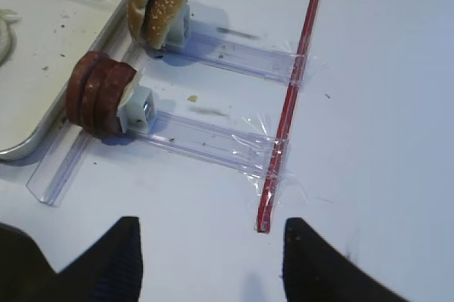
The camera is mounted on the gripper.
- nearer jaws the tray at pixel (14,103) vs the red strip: red strip
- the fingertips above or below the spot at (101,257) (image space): above
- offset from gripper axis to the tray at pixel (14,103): left: 178 mm and down: 23 mm
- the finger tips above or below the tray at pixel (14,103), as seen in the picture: below
